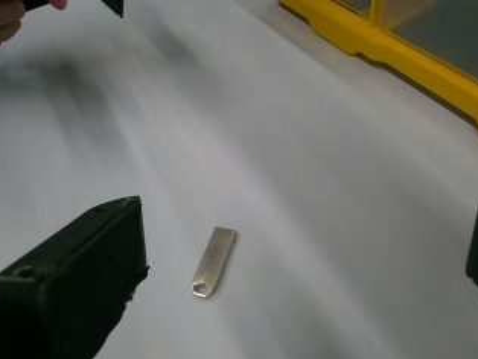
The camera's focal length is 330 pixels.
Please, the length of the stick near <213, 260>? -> 0.038 metres
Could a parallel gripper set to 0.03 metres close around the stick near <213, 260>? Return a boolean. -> true
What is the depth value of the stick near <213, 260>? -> 0.173 metres
